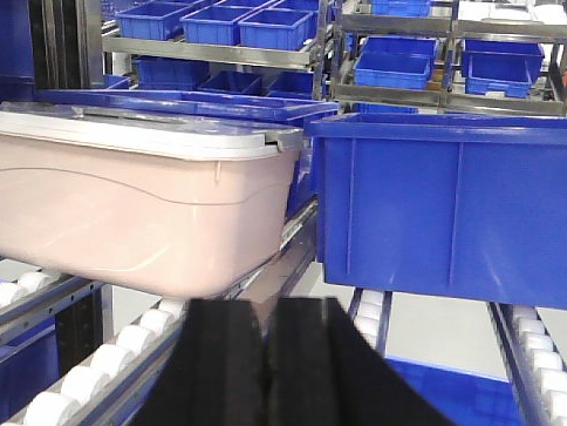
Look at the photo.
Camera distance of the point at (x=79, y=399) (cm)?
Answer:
About 38.4 cm.
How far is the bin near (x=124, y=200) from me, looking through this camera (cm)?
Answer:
About 50.0 cm.
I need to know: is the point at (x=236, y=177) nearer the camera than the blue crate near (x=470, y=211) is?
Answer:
Yep.
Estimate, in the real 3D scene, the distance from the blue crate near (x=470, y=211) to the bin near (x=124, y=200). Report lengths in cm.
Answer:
About 32.6 cm.
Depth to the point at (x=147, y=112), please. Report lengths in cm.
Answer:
About 71.3 cm.
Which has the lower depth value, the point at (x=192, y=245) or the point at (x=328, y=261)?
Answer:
The point at (x=192, y=245).
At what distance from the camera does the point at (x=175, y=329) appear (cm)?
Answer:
About 49.4 cm.
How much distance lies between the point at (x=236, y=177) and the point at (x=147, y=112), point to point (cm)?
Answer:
About 27.8 cm.
